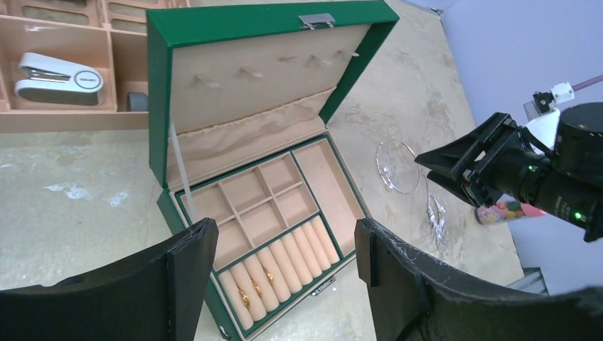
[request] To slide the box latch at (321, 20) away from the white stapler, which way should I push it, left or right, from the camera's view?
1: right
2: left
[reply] 1
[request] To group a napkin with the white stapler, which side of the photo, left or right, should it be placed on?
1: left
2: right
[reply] 1
